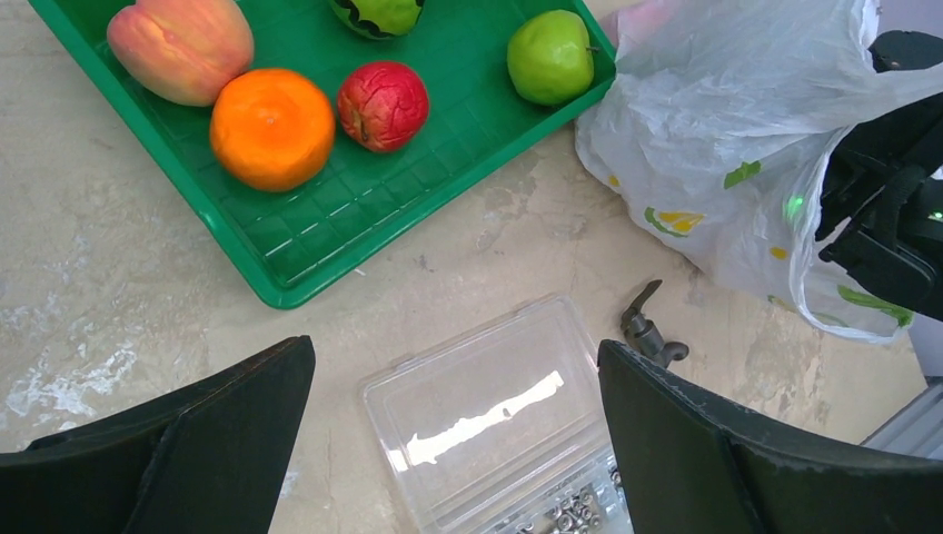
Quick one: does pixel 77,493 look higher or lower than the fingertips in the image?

Lower

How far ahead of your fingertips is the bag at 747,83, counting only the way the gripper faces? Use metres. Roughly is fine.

0.22 metres

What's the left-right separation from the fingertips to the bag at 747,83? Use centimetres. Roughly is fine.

Right by 19 centimetres

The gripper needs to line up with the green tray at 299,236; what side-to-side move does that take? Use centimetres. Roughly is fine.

Left by 13 centimetres

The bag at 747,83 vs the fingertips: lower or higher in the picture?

Higher

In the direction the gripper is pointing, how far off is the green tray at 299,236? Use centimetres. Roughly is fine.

18 centimetres

